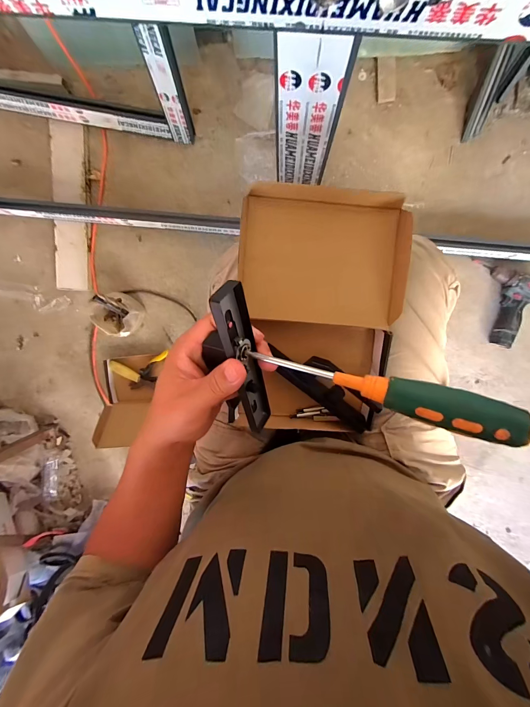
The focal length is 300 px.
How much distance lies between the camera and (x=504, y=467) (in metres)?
0.949

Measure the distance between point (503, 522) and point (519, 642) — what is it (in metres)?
1.026

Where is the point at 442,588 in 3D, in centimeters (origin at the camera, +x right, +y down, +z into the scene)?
(13.8, 18.3, 23.2)

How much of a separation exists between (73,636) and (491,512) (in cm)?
115.0

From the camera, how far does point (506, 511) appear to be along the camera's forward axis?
0.954 meters

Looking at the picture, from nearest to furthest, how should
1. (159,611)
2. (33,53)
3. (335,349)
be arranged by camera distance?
(159,611) < (335,349) < (33,53)

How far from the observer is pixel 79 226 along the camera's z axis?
2.917 ft

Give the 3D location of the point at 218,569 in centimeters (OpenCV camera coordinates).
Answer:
(-4.1, 18.9, 26.0)

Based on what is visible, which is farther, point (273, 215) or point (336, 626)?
point (273, 215)

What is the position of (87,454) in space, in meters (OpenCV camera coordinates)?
(-0.613, 0.349, 1.026)

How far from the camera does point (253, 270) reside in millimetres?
363

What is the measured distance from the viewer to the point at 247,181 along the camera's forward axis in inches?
33.97

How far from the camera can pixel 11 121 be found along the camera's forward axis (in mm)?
903

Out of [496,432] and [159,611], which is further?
[159,611]

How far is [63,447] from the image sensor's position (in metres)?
0.995

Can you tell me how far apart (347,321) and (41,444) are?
106.3cm

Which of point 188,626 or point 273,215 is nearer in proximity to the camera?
point 188,626

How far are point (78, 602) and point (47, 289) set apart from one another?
2.983 feet

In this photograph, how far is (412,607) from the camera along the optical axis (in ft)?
0.740

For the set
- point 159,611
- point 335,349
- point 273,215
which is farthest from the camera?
point 335,349

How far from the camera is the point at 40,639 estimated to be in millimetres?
269

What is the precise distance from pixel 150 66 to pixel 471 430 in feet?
2.955

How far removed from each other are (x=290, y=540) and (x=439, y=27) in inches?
17.93
